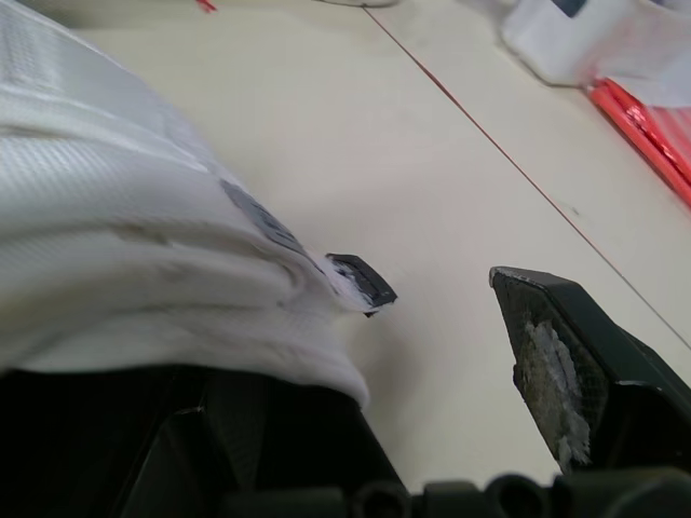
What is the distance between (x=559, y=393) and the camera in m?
0.07

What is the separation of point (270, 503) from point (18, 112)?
6.5 cm

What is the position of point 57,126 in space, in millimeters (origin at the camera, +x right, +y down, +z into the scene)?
(-44, -20, 62)

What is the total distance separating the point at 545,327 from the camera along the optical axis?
7.3 cm

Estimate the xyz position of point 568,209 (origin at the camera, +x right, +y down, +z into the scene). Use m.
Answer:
(0.145, -0.034, 0.276)

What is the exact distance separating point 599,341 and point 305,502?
48mm

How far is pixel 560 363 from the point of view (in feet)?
0.23

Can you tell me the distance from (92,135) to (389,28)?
305mm

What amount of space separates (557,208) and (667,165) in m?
0.19

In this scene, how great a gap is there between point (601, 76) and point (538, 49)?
0.08 m

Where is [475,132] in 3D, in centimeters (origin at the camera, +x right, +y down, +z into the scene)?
(8.9, -9.0, 29.1)

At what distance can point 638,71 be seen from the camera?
0.44 m

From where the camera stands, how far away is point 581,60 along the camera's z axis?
385 millimetres

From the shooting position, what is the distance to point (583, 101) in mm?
430

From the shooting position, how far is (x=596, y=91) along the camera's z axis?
41.8 centimetres

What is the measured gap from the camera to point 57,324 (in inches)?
2.38

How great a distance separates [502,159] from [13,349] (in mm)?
286

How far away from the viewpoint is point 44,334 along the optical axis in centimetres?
6.0
